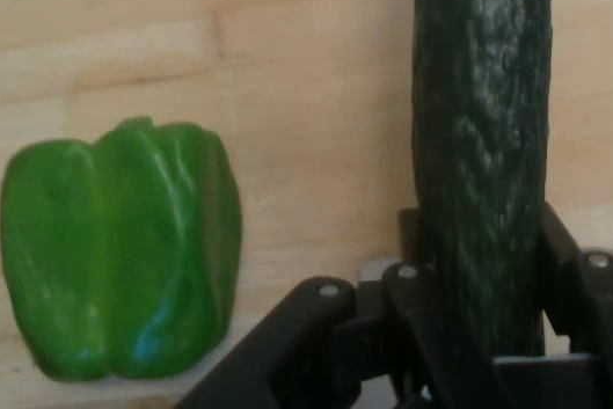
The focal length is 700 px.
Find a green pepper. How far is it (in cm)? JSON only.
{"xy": [122, 226], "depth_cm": 20.7}
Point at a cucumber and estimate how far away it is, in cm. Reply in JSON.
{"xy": [478, 49], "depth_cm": 15.7}
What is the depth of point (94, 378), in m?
0.21
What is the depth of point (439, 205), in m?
0.16
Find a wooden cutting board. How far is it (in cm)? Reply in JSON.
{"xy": [255, 23], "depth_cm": 27.7}
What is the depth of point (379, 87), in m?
0.27
